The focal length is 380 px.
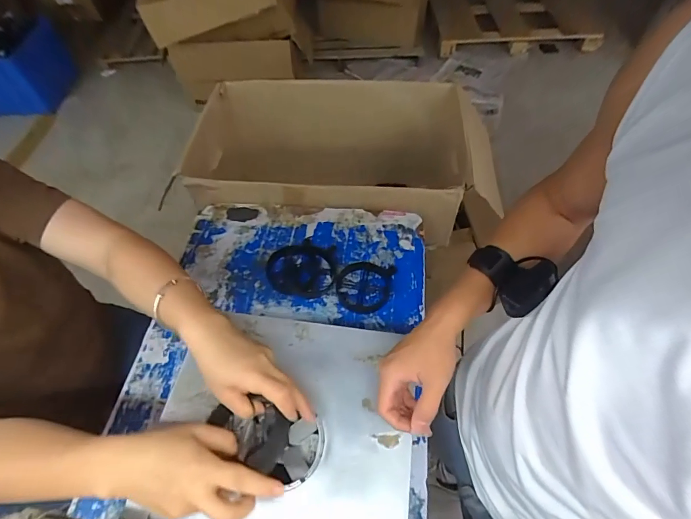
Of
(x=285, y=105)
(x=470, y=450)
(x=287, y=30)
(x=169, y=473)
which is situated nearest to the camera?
(x=169, y=473)

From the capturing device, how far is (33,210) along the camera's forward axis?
1.694 feet

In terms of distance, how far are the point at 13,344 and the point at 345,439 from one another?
1.579 ft

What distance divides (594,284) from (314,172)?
104.4 cm

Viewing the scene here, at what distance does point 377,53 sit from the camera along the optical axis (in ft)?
8.326

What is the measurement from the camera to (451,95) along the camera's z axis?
1103 mm

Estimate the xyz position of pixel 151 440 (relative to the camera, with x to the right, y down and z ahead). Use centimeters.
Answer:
(-18.5, 17.3, 36.2)

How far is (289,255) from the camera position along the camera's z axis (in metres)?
0.757

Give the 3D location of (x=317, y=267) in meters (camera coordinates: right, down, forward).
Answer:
(-0.056, 0.017, 0.763)

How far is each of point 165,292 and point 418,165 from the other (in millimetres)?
1026

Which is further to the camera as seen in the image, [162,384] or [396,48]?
[396,48]

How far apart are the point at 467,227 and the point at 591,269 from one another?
995 millimetres

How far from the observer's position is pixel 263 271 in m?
0.759

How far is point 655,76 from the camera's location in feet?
0.738

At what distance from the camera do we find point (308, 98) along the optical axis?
1058 millimetres

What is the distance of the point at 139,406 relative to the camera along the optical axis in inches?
24.35

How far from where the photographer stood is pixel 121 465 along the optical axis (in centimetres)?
34.1

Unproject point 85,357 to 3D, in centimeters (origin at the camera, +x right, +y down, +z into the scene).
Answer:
(-48.2, 18.1, 70.0)

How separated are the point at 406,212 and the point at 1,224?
2.211ft

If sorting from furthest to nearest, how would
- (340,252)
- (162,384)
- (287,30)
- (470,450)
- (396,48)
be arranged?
(396,48) > (287,30) > (340,252) > (162,384) > (470,450)

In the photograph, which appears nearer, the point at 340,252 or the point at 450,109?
the point at 340,252

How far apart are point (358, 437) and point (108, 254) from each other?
0.388 meters

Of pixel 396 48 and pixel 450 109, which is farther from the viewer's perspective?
pixel 396 48
